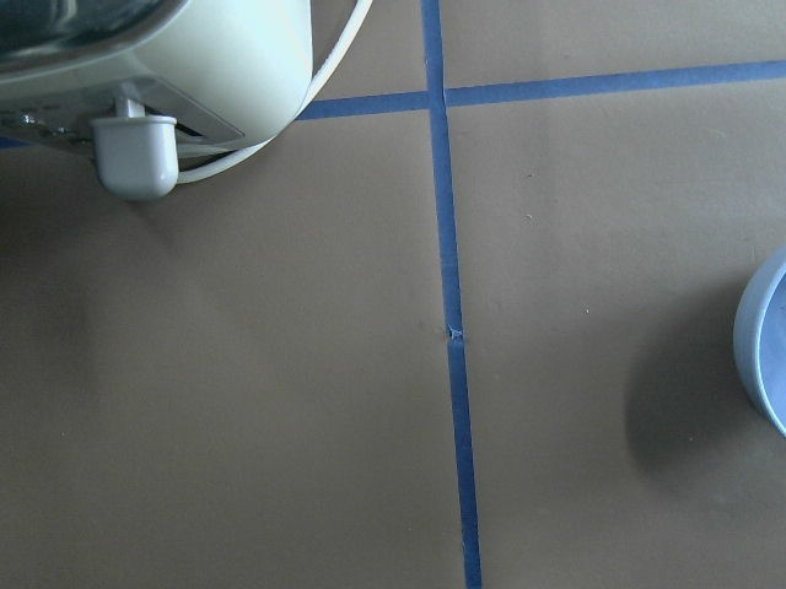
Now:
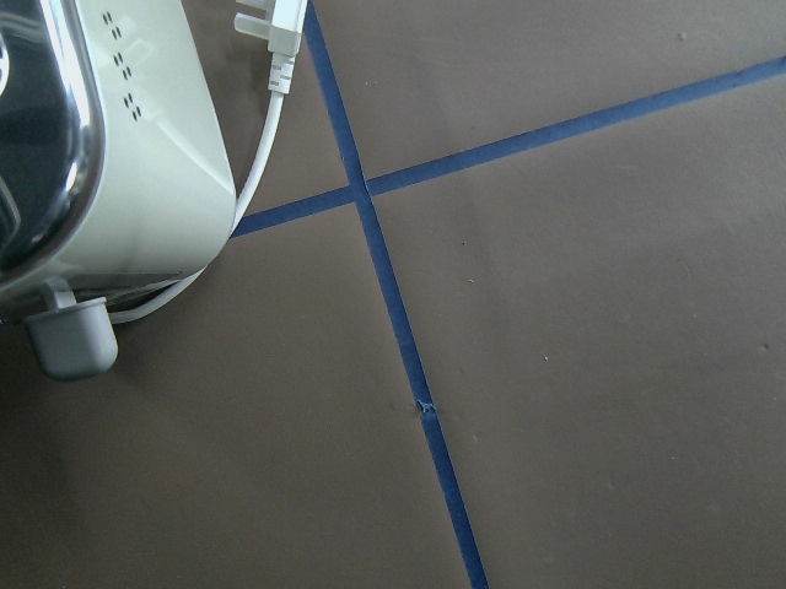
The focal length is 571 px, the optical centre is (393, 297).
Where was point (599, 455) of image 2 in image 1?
[618, 420]
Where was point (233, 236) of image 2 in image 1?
[299, 118]
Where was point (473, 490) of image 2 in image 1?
[484, 426]
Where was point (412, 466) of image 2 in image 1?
[428, 390]
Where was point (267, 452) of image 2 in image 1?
[287, 344]
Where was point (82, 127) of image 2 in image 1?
out of view
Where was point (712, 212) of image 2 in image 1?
out of view
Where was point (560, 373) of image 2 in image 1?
[598, 329]
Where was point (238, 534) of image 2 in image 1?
[243, 419]
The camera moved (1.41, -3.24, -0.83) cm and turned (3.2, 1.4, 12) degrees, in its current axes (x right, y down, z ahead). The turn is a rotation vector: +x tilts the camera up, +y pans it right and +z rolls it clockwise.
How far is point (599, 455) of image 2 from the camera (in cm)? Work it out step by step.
Match in image 1: (618, 420)
Lens distortion: small
Corrected for the turn = (618, 420) rotated by (-3.2, -1.4, -12) degrees = (628, 404)
Shift in y = 404 − 455 = -51 px
Pixels from centre = 404 − 297 = 107 px
Depth = (focal length × move down − pixels from centre × move ahead) / shift = (571 × (-3.24) − 107 × (-0.83)) / (-51) = (-1850.04 − (-88.81)) / (-51) = -1761.23 / (-51) = 34.5 cm
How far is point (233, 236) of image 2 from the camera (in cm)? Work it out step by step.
Match in image 1: (299, 118)
Lens distortion: small
Corrected for the turn = (299, 118) rotated by (-3.2, -1.4, -12) degrees = (255, 176)
Shift in y = 176 − 236 = -60 px
Pixels from centre = 176 − 297 = -121 px
Depth = (focal length × move down − pixels from centre × move ahead) / shift = (571 × (-3.24) − (-121) × (-0.83)) / (-60) = (-1850.04 − 100.43) / (-60) = -1950.47 / (-60) = 32.5 cm
